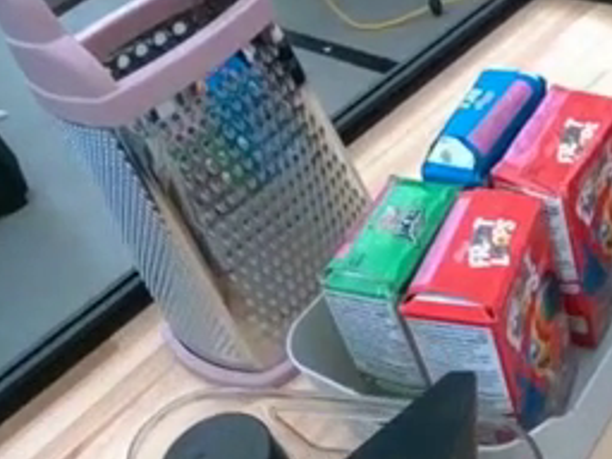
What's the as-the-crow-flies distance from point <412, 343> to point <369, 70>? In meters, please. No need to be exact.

About 2.18 meters

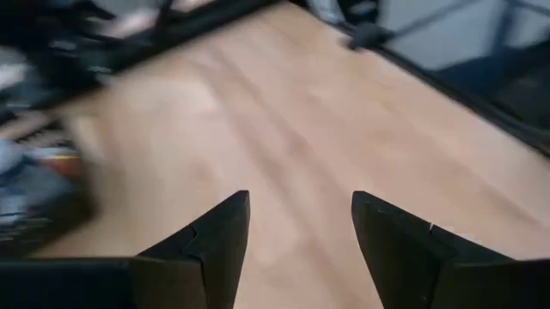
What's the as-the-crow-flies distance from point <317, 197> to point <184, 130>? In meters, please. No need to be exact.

About 0.17 meters

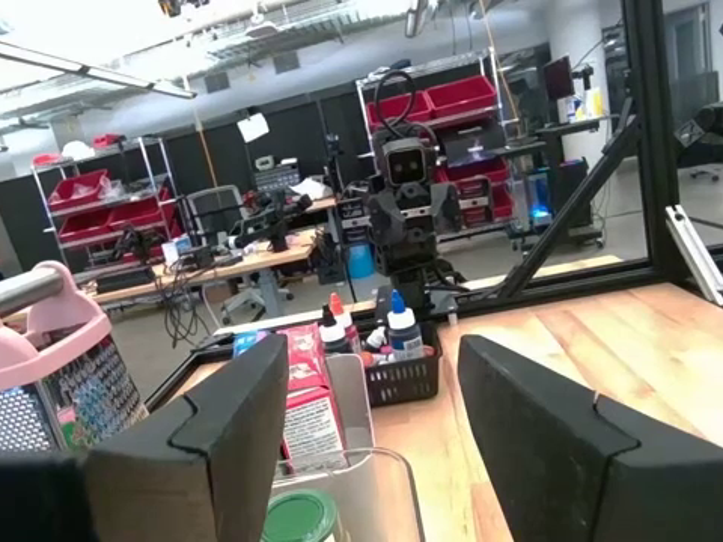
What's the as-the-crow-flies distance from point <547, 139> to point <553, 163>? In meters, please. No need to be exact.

About 0.20 meters

